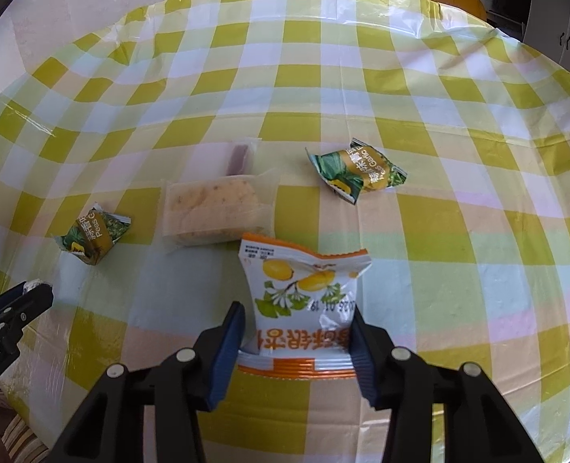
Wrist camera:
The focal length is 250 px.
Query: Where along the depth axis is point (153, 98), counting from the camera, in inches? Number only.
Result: 11.3
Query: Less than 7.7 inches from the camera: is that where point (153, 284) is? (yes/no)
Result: yes
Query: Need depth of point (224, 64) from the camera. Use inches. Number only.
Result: 11.6
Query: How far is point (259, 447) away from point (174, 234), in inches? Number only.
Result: 5.1
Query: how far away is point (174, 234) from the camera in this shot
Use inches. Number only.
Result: 5.6
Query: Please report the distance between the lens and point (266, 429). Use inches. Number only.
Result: 3.6
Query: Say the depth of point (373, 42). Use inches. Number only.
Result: 11.1
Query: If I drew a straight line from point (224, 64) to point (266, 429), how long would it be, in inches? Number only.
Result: 15.8
